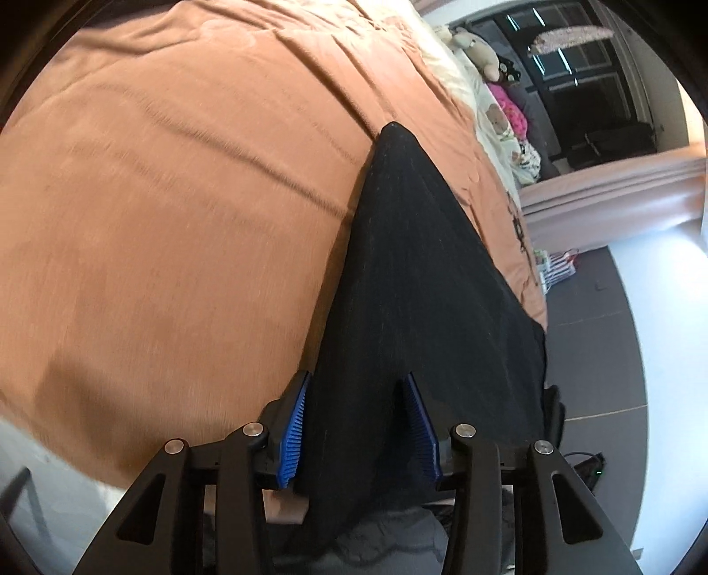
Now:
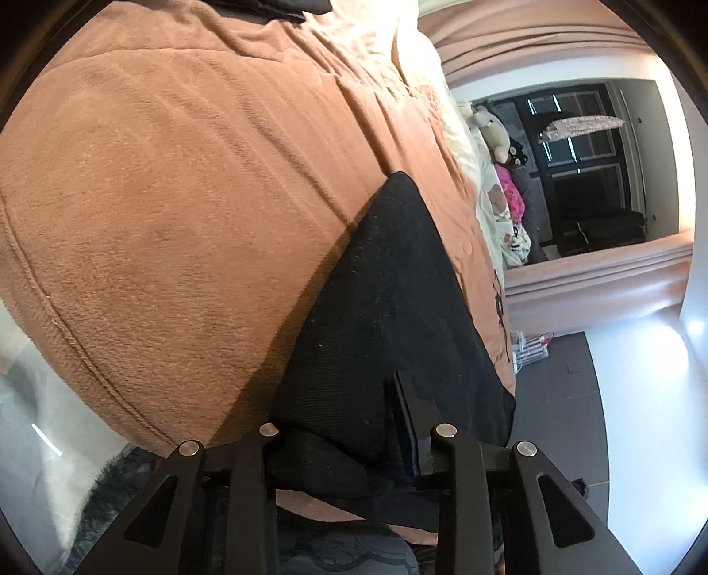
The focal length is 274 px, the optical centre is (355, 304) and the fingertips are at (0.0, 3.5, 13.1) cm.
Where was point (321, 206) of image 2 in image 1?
[274, 188]
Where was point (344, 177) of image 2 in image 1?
[302, 138]
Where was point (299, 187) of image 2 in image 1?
[237, 176]
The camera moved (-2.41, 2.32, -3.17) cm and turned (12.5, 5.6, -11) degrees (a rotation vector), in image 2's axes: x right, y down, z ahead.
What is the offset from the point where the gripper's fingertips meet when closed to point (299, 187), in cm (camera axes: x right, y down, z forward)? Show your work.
Same point in image 1: (237, 176)
Lens distortion: too large to triangulate
Depth by eye ≈ 14.8 cm
Right of the camera ≈ -3.3 cm
Down from the camera ≈ -6.9 cm
Offset = (right, down, depth) − fingertips = (-3.3, -6.9, 14.8) − (0.0, 3.5, 13.1) = (-3.3, -10.4, 1.7) cm
Between the fingers? no
